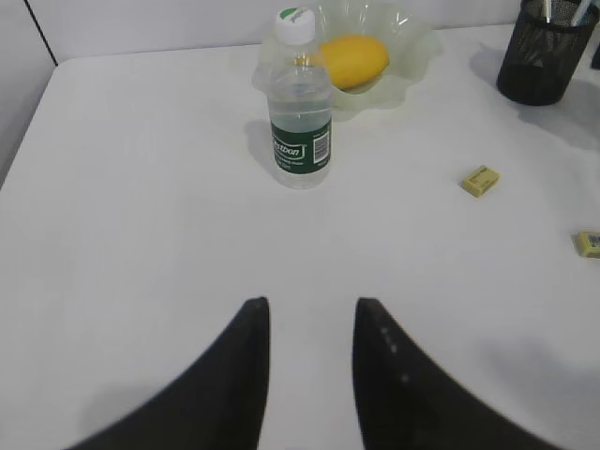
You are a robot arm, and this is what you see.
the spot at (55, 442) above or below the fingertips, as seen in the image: below
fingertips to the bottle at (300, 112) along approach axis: 30 centimetres
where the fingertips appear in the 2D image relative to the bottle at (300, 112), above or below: below
